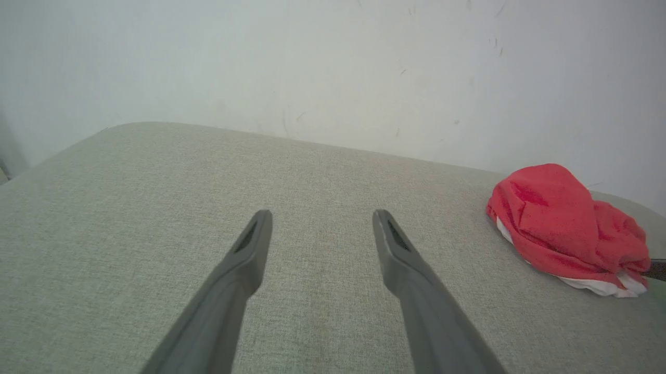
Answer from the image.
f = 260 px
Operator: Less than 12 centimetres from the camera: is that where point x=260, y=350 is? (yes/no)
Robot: No
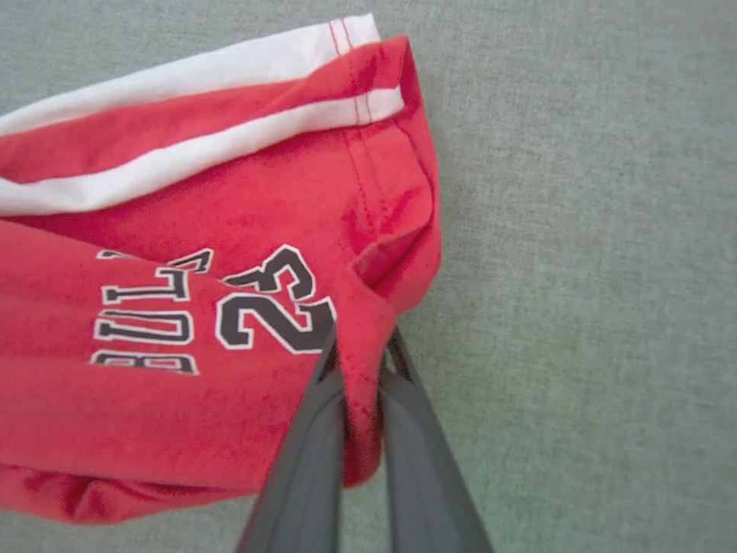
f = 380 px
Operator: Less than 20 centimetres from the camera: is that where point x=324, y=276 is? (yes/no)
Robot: Yes
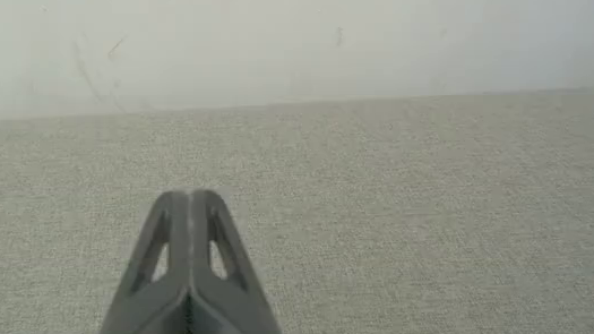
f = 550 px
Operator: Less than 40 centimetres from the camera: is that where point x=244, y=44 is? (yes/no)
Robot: No
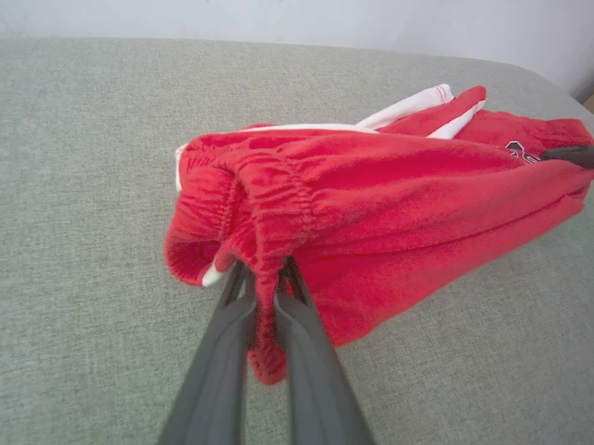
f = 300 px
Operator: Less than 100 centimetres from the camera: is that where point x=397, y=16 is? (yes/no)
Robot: Yes
